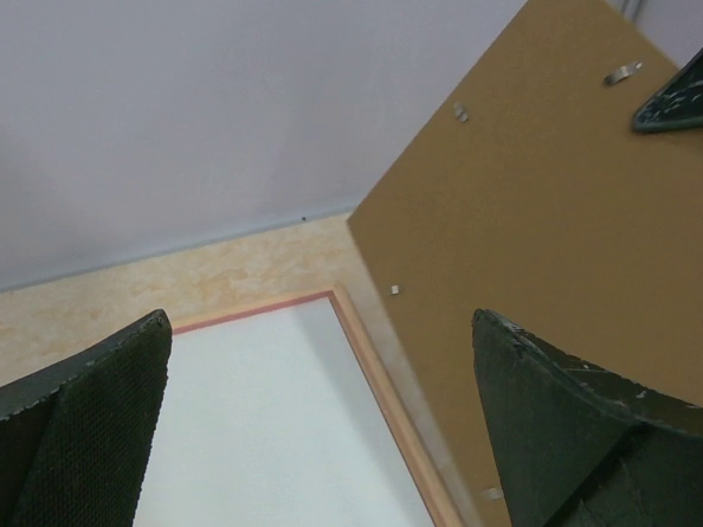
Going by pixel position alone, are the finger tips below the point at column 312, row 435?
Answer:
Nope.
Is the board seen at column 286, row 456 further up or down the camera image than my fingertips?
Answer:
Down.
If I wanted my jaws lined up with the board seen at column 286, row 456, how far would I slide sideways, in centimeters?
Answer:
3.8 cm left.
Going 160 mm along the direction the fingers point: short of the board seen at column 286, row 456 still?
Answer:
Nope.
